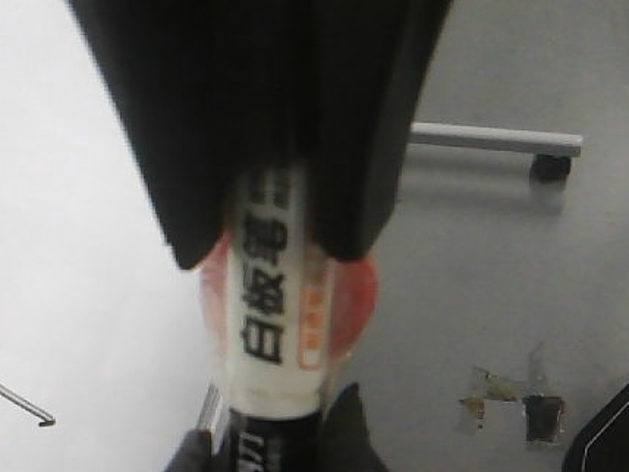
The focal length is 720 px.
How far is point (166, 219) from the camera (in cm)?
8.9
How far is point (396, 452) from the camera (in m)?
1.034
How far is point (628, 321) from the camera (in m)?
1.014
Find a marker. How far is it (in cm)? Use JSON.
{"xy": [280, 274], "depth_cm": 9.2}
